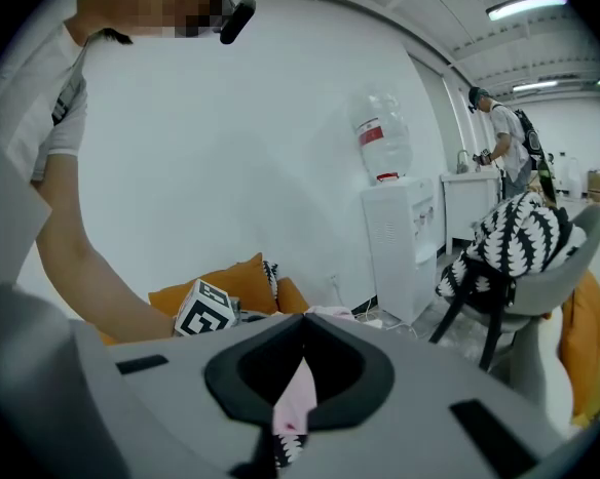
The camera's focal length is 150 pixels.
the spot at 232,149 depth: 60 centimetres
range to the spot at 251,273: 56 centimetres
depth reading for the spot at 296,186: 72 centimetres
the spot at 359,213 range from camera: 85 centimetres
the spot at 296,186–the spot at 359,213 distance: 39 centimetres
